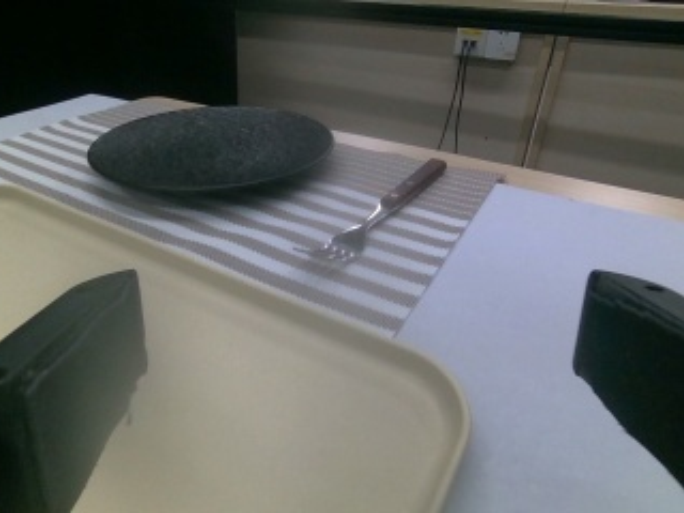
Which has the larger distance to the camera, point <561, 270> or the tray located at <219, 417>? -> Point <561, 270>.
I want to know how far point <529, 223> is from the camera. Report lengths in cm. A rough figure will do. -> 34 centimeters.
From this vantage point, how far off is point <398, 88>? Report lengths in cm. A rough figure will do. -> 148 centimeters.
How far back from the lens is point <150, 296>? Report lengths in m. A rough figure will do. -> 0.25 meters.
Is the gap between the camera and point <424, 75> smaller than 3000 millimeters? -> Yes.
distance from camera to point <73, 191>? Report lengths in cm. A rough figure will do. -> 36 centimeters.
